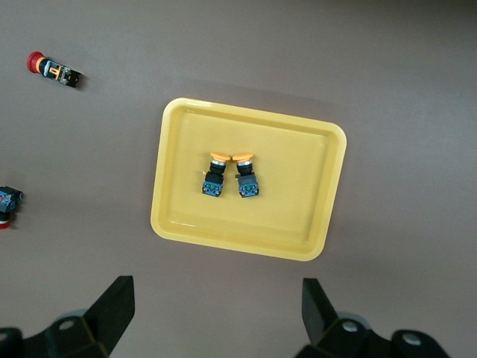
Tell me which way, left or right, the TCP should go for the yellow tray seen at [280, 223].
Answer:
Right, that's it.
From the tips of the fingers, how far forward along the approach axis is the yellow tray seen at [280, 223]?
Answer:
Approx. 15.9 in.
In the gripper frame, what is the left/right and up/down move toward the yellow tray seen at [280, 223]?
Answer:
It's 3.7 in to the right and 2.9 in down in the gripper's frame.
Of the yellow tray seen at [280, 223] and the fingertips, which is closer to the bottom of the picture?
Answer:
The fingertips are nearer the bottom of the picture than the yellow tray seen at [280, 223].
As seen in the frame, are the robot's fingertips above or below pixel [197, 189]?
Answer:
In the frame, the robot's fingertips are below pixel [197, 189].
